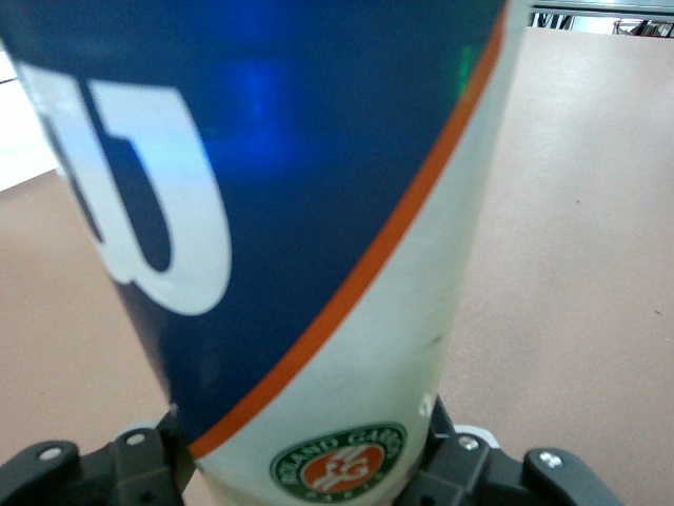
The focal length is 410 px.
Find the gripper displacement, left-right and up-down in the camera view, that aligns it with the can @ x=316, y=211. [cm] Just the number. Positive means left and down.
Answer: -0.8, -7.8
